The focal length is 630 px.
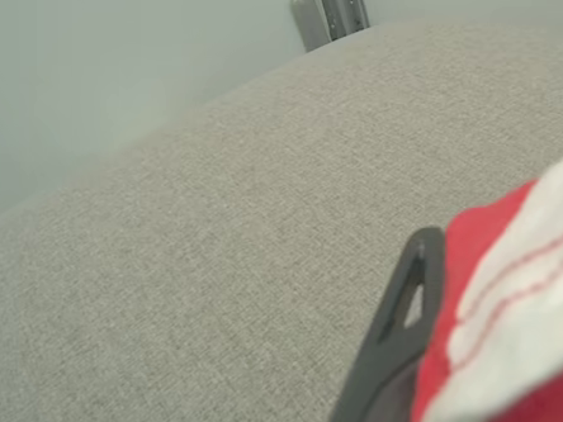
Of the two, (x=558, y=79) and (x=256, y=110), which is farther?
(x=256, y=110)

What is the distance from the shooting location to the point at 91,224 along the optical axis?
0.39 m

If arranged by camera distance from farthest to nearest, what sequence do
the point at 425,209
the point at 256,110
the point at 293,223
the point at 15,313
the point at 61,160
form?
the point at 61,160
the point at 256,110
the point at 15,313
the point at 293,223
the point at 425,209

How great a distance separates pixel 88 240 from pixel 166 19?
61.5 centimetres

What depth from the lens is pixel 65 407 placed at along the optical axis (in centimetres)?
28.3

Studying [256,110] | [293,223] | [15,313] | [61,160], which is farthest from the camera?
[61,160]

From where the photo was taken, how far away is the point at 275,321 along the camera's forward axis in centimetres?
27.0

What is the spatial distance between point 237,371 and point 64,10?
28.22 inches

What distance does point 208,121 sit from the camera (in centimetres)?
45.4

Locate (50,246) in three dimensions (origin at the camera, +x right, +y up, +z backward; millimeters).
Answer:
(-127, -20, -388)

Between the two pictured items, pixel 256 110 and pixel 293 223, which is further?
pixel 256 110

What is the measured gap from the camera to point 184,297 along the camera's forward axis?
0.30 m

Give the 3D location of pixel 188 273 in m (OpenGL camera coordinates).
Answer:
(-0.043, -0.030, -0.318)

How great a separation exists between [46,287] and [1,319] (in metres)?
0.03

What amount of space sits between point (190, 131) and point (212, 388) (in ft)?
0.76

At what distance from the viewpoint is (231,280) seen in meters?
0.30

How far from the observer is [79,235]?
1.260 ft

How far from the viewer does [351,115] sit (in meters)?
0.39

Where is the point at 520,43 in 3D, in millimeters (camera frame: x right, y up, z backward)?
(163, 116, -407)

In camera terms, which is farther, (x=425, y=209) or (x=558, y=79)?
(x=558, y=79)

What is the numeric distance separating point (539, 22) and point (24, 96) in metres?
0.66

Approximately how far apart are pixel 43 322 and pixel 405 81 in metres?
0.25

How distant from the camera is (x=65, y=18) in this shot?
2.804 ft
